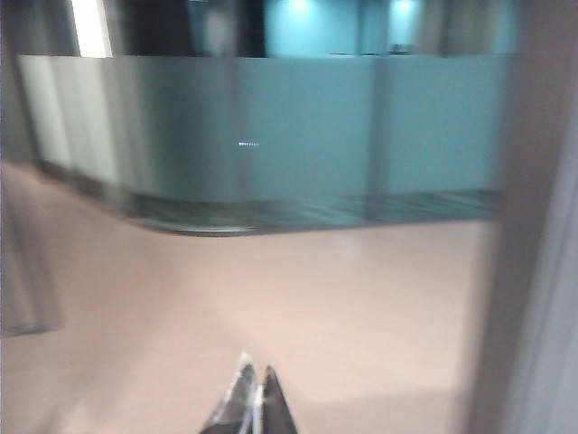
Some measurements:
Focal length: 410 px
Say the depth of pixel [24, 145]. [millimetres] It's roughly 3360 millimetres from the lens.
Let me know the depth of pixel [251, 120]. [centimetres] The camera is 247 centimetres from pixel [251, 120].
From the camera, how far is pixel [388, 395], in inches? Somewhere near 59 inches.
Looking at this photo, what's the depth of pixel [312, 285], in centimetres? About 218 centimetres from the camera.
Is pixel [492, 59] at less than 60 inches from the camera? no
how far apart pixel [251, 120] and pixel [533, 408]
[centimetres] They're about 223 centimetres apart.
